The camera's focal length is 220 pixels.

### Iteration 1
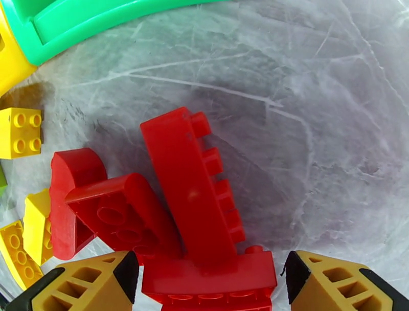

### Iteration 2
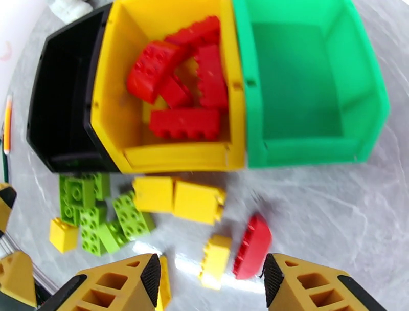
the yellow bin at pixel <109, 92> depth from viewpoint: 16.7 centimetres
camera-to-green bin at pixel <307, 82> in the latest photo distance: 20.3 centimetres
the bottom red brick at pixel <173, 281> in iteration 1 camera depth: 8.9 centimetres
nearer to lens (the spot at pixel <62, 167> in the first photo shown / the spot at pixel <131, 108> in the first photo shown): the spot at pixel <62, 167> in the first photo shown
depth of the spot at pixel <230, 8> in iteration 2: 14.3 centimetres
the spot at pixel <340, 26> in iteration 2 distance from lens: 15.4 centimetres
